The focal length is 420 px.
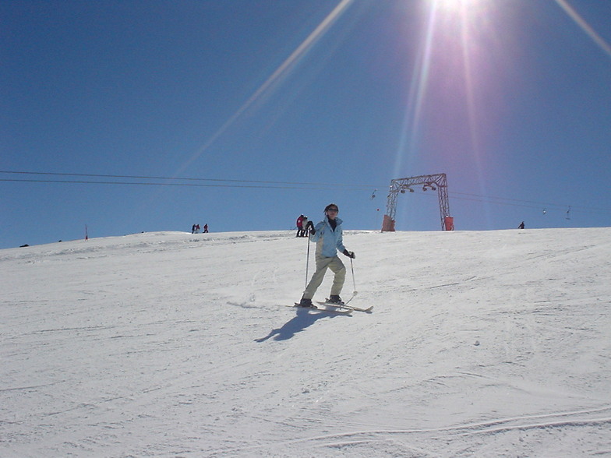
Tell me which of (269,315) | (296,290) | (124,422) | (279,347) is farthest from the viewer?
(296,290)

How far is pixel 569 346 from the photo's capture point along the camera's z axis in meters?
4.32

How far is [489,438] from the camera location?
2.87m

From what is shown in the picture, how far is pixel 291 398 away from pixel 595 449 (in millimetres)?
2209

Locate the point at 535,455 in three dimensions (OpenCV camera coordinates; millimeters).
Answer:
(1463, 1444, 2664)

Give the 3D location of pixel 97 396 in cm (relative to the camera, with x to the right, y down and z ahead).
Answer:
(-193, 155, 387)

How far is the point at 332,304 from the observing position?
7391 mm

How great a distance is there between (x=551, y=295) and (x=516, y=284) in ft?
3.53

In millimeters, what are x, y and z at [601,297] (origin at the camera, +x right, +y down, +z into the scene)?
(4189, 966, 5918)

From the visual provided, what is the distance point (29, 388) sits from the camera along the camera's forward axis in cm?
407

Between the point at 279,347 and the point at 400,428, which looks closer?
the point at 400,428

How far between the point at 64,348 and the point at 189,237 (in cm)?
2179

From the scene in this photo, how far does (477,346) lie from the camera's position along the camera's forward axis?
4566 millimetres

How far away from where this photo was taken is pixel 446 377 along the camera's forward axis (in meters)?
3.86

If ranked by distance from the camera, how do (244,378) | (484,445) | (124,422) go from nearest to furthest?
(484,445) < (124,422) < (244,378)

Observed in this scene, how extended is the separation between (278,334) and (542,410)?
3291 mm

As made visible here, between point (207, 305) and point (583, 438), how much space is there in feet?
19.7

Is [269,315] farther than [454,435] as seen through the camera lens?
Yes

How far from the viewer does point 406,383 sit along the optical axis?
3.79 meters

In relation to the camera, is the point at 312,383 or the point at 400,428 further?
the point at 312,383

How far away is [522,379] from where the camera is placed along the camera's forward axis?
3.70 metres

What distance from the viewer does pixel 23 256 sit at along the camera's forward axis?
68.1ft

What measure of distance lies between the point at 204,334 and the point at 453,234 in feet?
52.9
